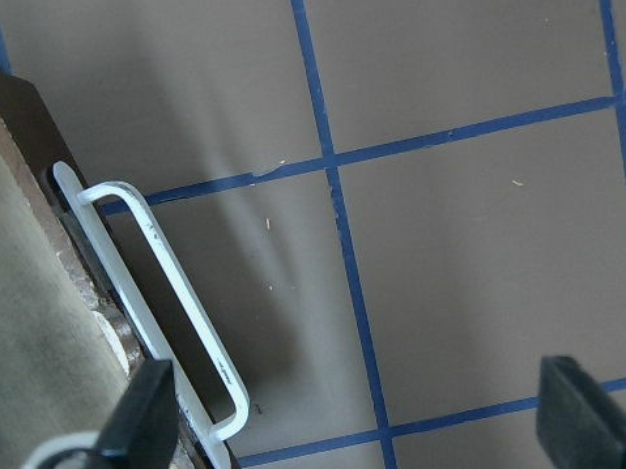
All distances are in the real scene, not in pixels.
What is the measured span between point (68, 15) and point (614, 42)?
0.428 metres

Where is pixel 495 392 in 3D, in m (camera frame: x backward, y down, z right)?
(-0.519, 0.134, 0.155)

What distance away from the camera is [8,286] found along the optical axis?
43.6 cm

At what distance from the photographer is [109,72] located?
0.478 meters

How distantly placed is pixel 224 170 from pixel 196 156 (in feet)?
0.080

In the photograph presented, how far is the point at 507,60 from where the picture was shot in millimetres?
480

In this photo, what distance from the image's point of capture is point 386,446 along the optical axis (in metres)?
0.525

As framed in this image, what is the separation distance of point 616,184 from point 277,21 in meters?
0.302

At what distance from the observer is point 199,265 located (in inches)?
19.68

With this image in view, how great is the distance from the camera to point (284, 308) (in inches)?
19.93

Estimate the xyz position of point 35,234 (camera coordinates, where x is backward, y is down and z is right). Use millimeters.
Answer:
(-431, 0, -195)

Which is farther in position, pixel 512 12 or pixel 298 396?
pixel 298 396

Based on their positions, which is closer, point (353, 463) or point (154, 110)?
point (154, 110)

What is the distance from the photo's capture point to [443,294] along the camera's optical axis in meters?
0.507

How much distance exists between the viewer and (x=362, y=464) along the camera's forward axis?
52.7 cm

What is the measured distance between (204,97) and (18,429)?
0.935 feet

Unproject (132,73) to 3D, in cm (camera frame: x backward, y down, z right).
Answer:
(-47.8, -12.6, -14.2)

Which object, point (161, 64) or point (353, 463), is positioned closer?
point (161, 64)

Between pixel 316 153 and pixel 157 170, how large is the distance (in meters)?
0.128

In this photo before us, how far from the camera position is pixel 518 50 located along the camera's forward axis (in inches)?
18.88
